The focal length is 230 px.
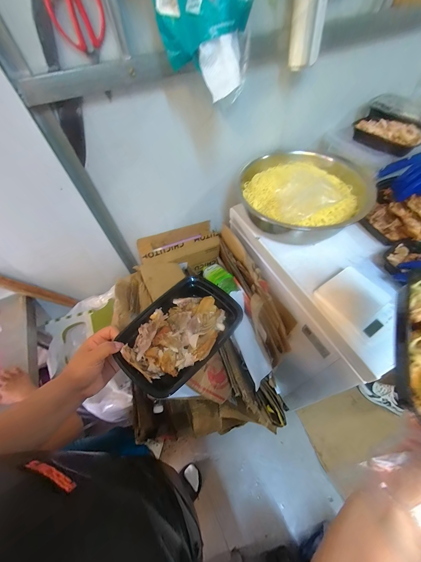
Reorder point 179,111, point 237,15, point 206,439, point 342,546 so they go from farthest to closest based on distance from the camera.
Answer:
point 206,439, point 179,111, point 237,15, point 342,546

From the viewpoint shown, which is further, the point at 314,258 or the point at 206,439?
the point at 206,439

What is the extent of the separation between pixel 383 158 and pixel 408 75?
0.331m

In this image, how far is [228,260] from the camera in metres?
0.856

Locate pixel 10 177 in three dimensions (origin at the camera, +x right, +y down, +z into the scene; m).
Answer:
(-0.410, -0.212, 0.470)

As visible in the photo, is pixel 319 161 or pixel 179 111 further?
pixel 319 161

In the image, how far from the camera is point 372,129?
69.0 cm

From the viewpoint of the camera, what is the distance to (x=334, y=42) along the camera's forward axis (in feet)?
1.979

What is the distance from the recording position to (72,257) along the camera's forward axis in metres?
0.762

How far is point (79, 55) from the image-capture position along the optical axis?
16.69 inches

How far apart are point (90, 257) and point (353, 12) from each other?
3.246 ft

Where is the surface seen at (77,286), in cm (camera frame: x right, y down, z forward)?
(-49.1, 2.0, 85.0)

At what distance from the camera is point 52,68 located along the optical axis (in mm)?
419

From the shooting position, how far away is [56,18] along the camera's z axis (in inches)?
15.17

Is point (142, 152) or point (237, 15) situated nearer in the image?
point (237, 15)

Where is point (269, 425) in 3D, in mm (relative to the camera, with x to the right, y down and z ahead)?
(257, 626, 993)

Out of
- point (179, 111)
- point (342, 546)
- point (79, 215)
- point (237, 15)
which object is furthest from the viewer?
point (79, 215)

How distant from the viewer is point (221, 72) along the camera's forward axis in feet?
1.289

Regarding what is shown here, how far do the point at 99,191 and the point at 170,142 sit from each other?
24.1 cm

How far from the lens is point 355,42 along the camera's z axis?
0.626 meters

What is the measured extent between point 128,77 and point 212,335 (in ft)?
1.765

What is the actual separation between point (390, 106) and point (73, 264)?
1.150 meters

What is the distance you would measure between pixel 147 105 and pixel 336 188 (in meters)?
0.579
